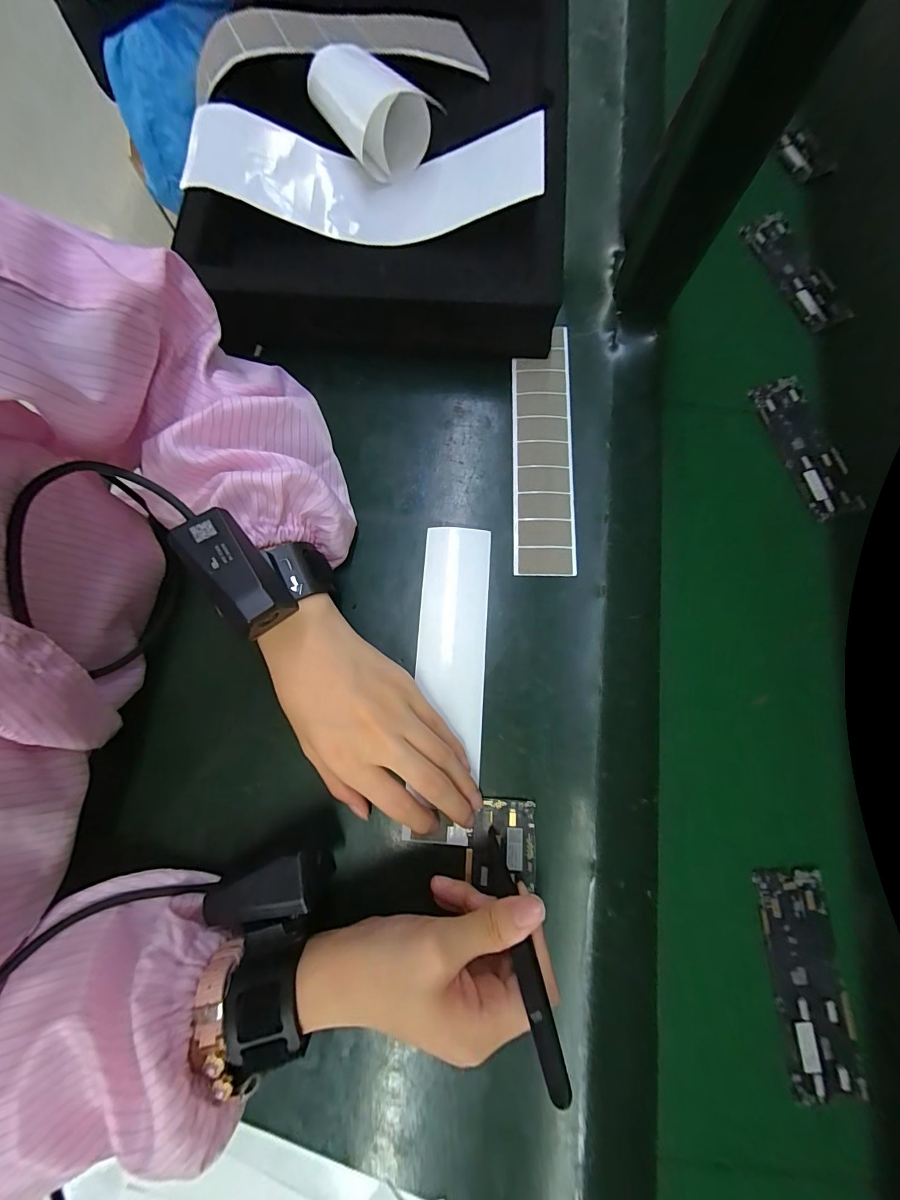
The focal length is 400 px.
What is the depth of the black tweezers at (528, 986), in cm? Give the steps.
Edges: (487, 836), (567, 1109)
Physical size across the line of sight: about 15.1 cm
Size in pixels = sqrt((567 - 487)^2 + (1109 - 836)^2) = 284 px
Depth = focal length * physical size / size in pixels = 400 * 15.1 / 284 = 21.3 cm
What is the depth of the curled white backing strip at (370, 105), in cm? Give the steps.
Edges: (309, 68), (426, 154)
Physical size across the line of sight: about 12.6 cm
Size in pixels = sqrt((426 - 309)^2 + (154 - 68)^2) = 145 px
Depth = focal length * physical size / size in pixels = 400 * 12.6 / 145 = 34.8 cm
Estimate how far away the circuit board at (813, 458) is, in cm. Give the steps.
Edges: (767, 383), (844, 514)
Physical size across the line of sight: about 12.2 cm
Size in pixels = sqrt((844 - 767)^2 + (514 - 383)^2) = 152 px
Depth = focal length * physical size / size in pixels = 400 * 12.2 / 152 = 32.1 cm
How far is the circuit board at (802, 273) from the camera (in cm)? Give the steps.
Edges: (756, 220), (834, 325)
Physical size across the line of sight: about 11.4 cm
Size in pixels = sqrt((834 - 756)^2 + (325 - 220)^2) = 131 px
Depth = focal length * physical size / size in pixels = 400 * 11.4 / 131 = 34.8 cm
